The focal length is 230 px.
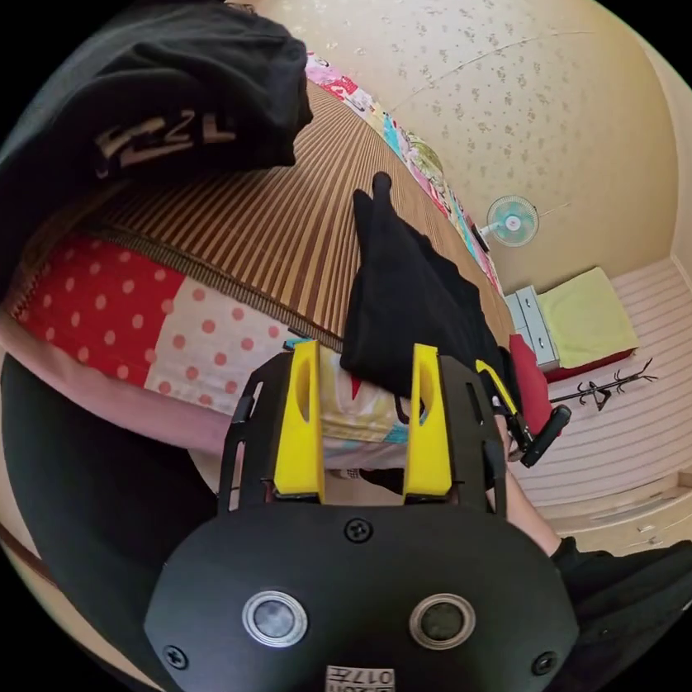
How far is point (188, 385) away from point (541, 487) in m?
3.76

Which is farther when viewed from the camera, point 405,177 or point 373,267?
point 405,177

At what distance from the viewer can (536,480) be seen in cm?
211.8

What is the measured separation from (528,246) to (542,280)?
0.72 m

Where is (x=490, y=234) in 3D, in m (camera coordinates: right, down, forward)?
(1.428, -1.138, 1.885)

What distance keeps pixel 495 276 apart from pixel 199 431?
2220 millimetres

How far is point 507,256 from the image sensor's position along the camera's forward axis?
88.85 inches

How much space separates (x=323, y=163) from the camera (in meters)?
0.38

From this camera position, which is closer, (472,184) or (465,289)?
(465,289)

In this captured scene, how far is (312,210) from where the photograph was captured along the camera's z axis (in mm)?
311

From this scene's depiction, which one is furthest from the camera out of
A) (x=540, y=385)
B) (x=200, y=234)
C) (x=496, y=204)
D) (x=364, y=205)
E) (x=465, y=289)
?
(x=496, y=204)

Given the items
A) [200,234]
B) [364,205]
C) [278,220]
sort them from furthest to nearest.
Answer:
[364,205]
[278,220]
[200,234]

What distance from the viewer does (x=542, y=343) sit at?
221.4 centimetres

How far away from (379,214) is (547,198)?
2.58 meters

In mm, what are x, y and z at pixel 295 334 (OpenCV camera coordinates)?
(-53, -11, 238)

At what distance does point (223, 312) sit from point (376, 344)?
0.18 meters

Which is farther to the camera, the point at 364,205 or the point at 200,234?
the point at 364,205

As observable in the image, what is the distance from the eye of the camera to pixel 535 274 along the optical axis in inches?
92.85

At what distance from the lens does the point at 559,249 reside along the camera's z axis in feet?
6.31

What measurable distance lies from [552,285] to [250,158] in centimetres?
380.1

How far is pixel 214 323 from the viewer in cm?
18.6

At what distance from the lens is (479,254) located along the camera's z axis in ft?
4.93

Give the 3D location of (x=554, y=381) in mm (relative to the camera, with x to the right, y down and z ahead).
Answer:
(2814, 478, 2327)
